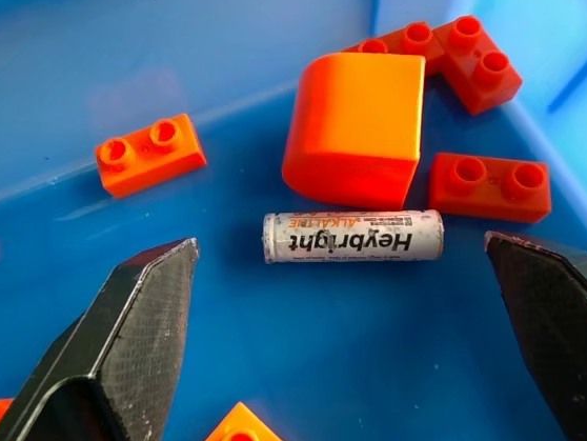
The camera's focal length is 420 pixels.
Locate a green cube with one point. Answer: I don't see the green cube anywhere in the frame.
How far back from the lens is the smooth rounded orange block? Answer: 98 mm
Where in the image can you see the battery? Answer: (353,237)
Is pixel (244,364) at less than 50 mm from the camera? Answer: no
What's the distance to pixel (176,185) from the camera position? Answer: 132 mm
